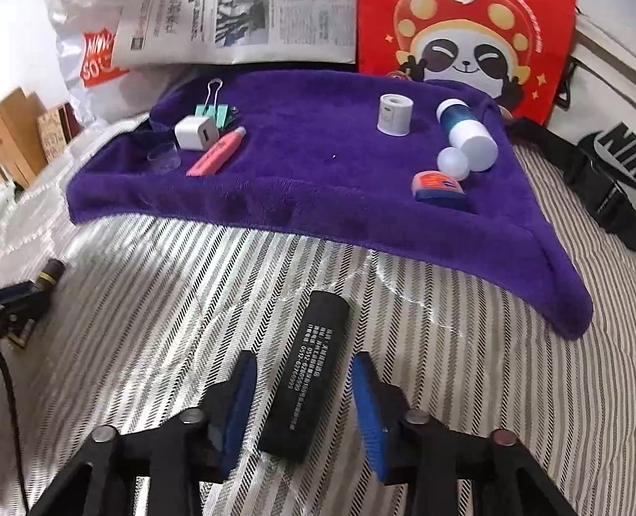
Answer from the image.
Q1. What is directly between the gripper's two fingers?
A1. A black case with white printed text

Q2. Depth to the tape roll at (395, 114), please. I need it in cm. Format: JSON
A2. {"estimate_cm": 23.2}

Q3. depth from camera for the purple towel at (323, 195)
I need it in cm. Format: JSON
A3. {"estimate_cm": 14.8}

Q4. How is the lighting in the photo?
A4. The scene is brightly lit, with a washed-out glare on the left side of the striped cloth.

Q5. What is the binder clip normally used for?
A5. Holding sheets of paper together

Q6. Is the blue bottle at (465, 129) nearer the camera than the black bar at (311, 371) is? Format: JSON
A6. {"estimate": false}

